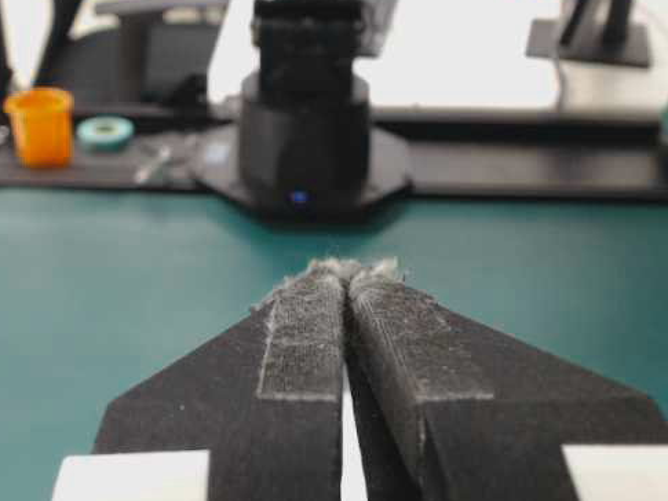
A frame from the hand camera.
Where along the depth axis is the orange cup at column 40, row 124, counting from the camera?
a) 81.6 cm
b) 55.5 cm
a
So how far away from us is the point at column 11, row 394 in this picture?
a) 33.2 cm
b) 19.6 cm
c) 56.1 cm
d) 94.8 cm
c
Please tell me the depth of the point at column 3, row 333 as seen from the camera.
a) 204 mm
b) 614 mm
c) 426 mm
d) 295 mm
b
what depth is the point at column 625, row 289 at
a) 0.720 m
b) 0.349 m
a
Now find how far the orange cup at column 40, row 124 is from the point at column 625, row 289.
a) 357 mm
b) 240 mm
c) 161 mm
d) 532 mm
d
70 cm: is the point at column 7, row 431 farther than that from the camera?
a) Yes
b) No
b
